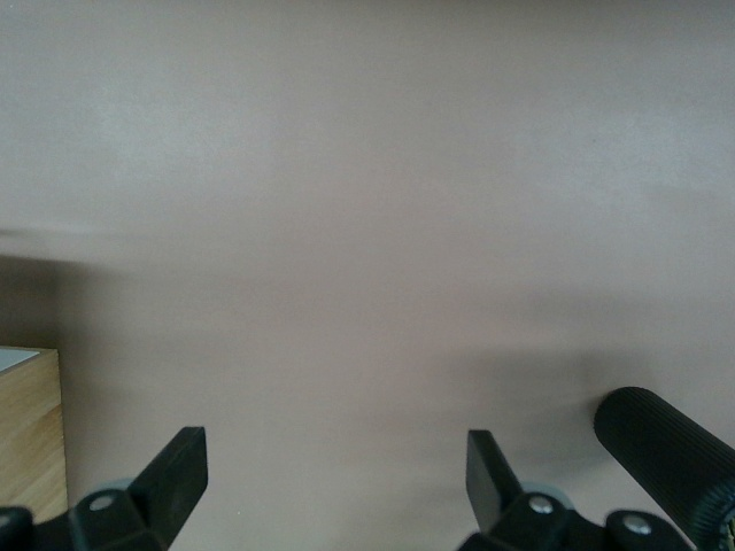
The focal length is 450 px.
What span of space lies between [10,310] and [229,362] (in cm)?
28.1

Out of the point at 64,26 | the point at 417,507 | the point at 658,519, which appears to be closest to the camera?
the point at 658,519

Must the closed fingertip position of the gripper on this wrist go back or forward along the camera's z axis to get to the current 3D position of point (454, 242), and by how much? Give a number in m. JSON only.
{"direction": "forward", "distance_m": 0.377}

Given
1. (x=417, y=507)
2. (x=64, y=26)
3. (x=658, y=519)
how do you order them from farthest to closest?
1. (x=417, y=507)
2. (x=64, y=26)
3. (x=658, y=519)

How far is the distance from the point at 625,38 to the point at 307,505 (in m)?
0.703

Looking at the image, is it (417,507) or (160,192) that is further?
(417,507)

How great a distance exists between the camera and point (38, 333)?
0.561m

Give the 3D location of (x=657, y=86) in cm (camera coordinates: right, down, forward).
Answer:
(33.1, -22.0, 50.7)

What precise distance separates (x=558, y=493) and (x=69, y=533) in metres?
0.641

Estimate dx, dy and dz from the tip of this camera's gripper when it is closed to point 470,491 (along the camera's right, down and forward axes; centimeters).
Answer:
(4.4, 1.1, -1.9)

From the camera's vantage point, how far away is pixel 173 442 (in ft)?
0.455

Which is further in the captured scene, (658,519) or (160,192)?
(160,192)

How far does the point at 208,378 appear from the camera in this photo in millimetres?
573

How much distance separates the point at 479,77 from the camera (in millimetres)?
505

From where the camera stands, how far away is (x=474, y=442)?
0.141m

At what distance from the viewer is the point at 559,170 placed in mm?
524

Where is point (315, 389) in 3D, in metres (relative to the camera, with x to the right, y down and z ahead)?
(-0.071, 0.146, 0.576)

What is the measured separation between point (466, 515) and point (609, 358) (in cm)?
28.8

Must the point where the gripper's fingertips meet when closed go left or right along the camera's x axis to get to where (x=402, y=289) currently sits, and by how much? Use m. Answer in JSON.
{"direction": "right", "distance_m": 0.050}

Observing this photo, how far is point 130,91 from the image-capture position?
0.507 meters

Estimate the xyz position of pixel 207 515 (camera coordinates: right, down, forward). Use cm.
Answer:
(-22.6, 33.1, 61.1)

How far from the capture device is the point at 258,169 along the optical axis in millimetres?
523

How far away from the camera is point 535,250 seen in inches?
21.35

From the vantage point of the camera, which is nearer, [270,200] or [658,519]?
[658,519]

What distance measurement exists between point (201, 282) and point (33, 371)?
22.5cm

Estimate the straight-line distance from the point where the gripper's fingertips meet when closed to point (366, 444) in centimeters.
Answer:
45.7

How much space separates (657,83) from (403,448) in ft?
1.775
